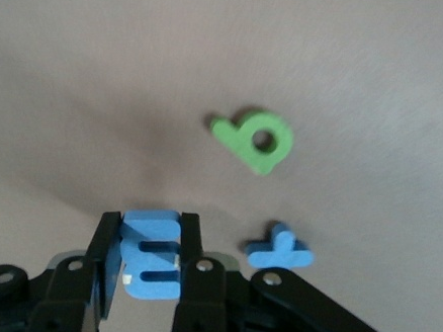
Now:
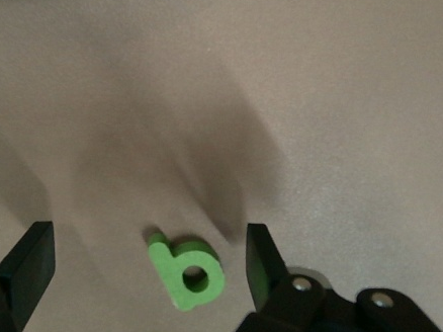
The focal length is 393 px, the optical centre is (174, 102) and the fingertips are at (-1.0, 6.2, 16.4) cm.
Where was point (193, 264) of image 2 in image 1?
[258, 129]
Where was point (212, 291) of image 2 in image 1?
[284, 145]
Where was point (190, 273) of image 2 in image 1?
[258, 140]
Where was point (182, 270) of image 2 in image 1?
[250, 139]
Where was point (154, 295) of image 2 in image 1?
[234, 170]
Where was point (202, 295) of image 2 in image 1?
[277, 152]
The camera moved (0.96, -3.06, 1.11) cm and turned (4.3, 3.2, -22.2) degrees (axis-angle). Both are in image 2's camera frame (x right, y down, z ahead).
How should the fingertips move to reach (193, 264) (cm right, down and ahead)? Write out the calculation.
Same point in image 1: (258, 129)
Lens distortion: small
Corrected for the turn = (258, 129) rotated by (-4.3, -3.2, 22.2) degrees = (215, 183)
Disparity in y = 183 - 264 = -81 px
Pixels from centre = 183 - 102 = 81 px
Depth = (focal length · move down - pixels from centre · move ahead) / disparity = (393 · (-3.06) - 81 · 1.11) / (-81) = (-1202.58 - 89.91) / (-81) = -1292.49 / (-81) = 16.0 cm
Right of the camera = (x - centre x) · depth / focal length = (193 - 174) · 16.0 / 393 = 0.8 cm
Down from the camera = (y - centre y) · depth / focal length = (264 - 102) · 16.0 / 393 = 6.6 cm
From the fingertips = (right, down, depth) - fingertips = (0.8, 6.6, 16.0) - (-1.0, 6.2, 16.4) = (1.8, 0.4, -0.4) cm
Between the fingers? yes
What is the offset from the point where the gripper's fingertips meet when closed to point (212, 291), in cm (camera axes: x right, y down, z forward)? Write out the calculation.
Same point in image 1: (284, 145)
Lens distortion: small
Corrected for the turn = (284, 145) rotated by (-4.3, -3.2, 22.2) degrees = (233, 208)
Disparity in y = 208 - 291 = -83 px
Pixels from centre = 208 - 102 = 106 px
Depth = (focal length · move down - pixels from centre · move ahead) / disparity = (393 · (-3.06) - 106 · 1.11) / (-83) = (-1202.58 - 117.66) / (-83) = -1320.24 / (-83) = 15.9 cm
Right of the camera = (x - centre x) · depth / focal length = (212 - 174) · 15.9 / 393 = 1.5 cm
Down from the camera = (y - centre y) · depth / focal length = (291 - 102) · 15.9 / 393 = 7.6 cm
From the fingertips = (right, down, depth) - fingertips = (1.5, 7.6, 15.9) - (-1.0, 6.2, 16.4) = (2.5, 1.4, -0.5) cm
Between the fingers? maybe
